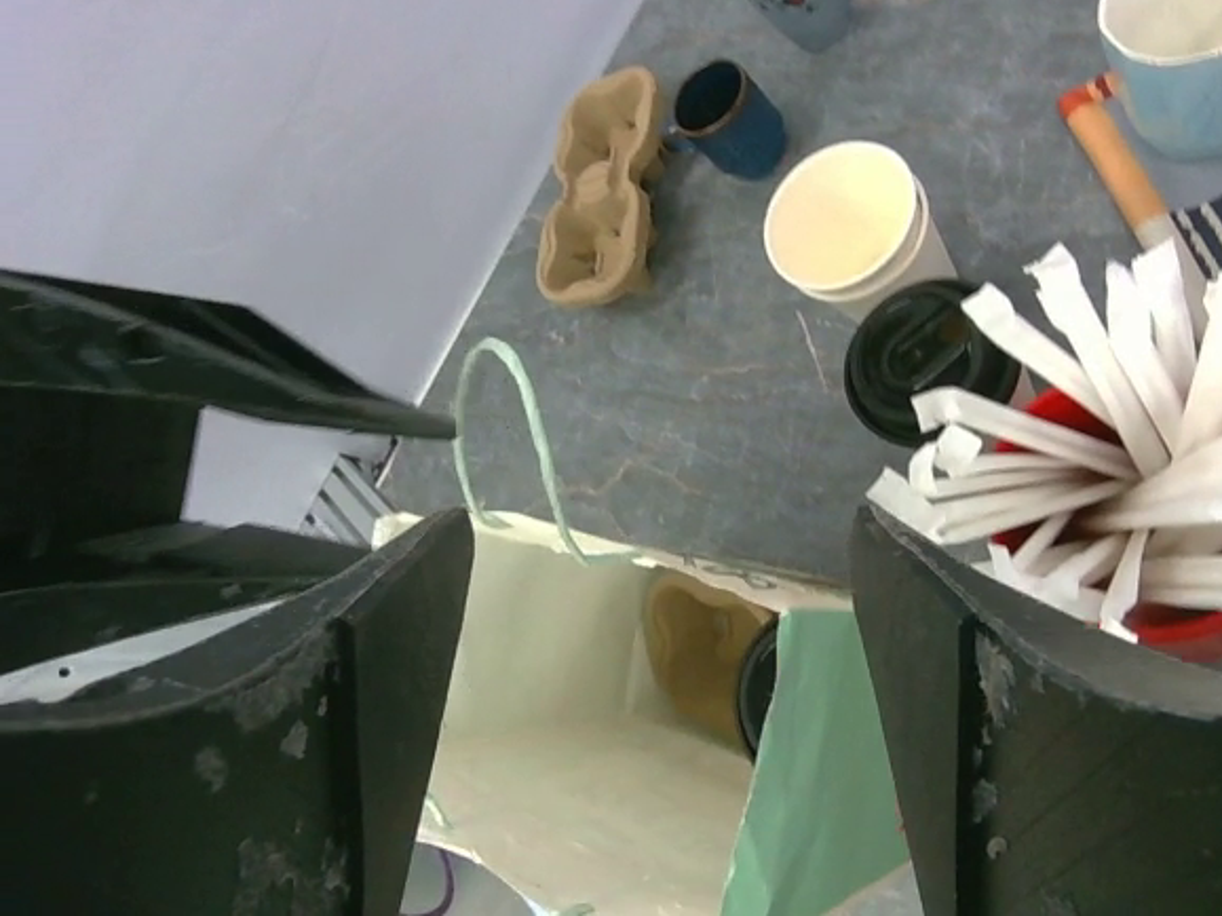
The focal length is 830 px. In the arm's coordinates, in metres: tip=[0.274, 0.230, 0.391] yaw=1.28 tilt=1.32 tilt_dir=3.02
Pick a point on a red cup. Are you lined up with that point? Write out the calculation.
Red cup: at (1197, 636)
Spot straight below the gripper: (1065, 674)
Offset right in the image ≈ 0.070 m
Offset up in the image ≈ 0.000 m
Image right, in the arm's axes = (cos(yaw), sin(yaw)) = (cos(1.28), sin(1.28)) = (0.287, 0.958)
Image up, in the arm's axes = (-sin(yaw), cos(yaw)) = (-0.958, 0.287)
Move = offset right × image right + offset up × image up = 0.070 × (0.287, 0.958) + 0.000 × (-0.958, 0.287) = (0.020, 0.067) m
New position = tip + move = (0.274, 0.230) + (0.020, 0.067) = (0.294, 0.297) m
Length of the move = √(0.020² + 0.067²) = 0.070 m
Lined up (within 0.02 m)? 0.070 ≥ 0.02, so no
